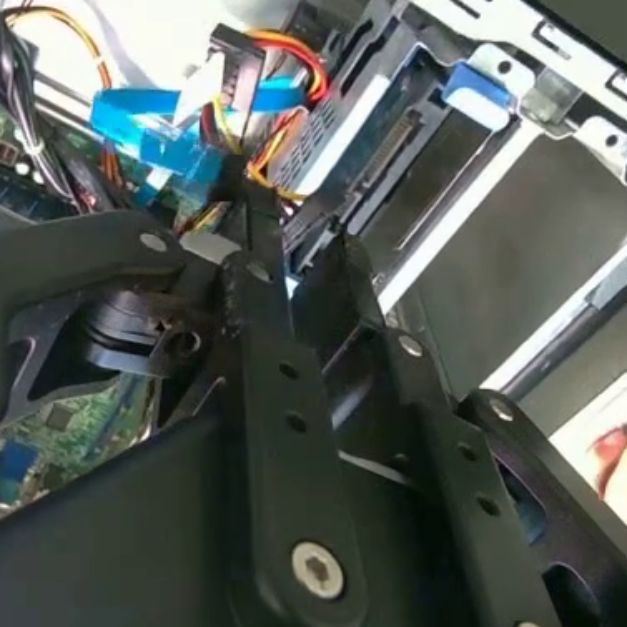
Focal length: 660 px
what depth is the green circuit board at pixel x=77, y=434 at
approx. 0.433 m
